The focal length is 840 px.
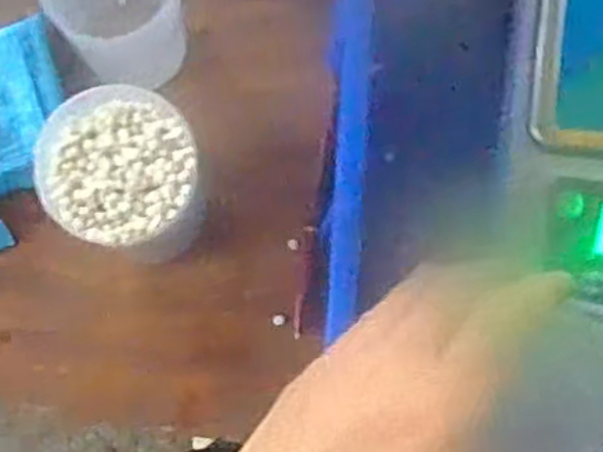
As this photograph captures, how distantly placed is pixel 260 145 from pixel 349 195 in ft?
0.43

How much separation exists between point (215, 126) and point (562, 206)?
17.2cm

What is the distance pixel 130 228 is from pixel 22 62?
0.14 meters

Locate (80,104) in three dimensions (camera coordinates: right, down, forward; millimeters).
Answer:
(-89, -49, 334)

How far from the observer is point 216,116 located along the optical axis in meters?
0.44

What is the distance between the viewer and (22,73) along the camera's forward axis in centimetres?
41.2

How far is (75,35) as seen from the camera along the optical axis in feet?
1.20

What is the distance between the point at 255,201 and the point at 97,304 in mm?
99

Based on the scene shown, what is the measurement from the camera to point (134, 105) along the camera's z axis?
1.103 feet

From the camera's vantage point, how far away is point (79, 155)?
1.096 feet

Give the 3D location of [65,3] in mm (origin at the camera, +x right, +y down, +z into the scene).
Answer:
(-101, -94, 358)

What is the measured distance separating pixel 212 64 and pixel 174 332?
0.459ft

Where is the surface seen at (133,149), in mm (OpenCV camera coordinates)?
(-67, -30, 334)

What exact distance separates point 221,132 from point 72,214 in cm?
12.5

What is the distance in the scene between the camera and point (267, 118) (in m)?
0.45

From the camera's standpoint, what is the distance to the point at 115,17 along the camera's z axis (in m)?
0.37

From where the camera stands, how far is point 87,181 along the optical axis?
332 mm

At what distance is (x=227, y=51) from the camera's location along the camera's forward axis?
0.45 meters
